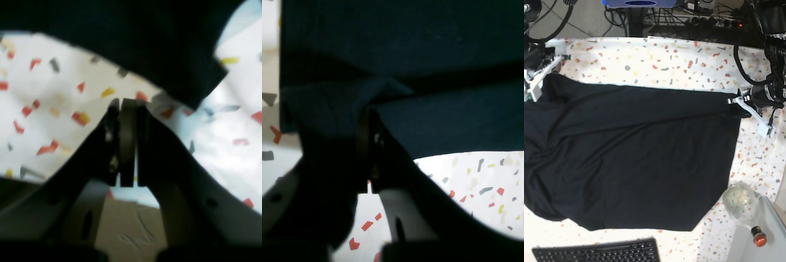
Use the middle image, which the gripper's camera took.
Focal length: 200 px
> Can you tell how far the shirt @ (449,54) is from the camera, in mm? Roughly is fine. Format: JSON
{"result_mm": 170}
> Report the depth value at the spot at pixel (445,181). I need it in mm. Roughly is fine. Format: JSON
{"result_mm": 206}
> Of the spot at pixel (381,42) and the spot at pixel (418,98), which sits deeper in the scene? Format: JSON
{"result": "spot at pixel (418,98)"}
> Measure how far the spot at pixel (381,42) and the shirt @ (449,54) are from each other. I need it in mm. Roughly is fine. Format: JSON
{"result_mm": 61}
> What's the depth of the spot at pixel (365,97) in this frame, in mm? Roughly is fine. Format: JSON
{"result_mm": 138}
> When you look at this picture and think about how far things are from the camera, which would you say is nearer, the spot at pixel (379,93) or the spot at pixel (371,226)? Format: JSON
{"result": "spot at pixel (379,93)"}
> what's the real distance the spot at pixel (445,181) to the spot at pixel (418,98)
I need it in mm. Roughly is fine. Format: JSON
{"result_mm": 93}
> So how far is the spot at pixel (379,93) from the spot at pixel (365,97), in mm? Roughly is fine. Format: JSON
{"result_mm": 12}
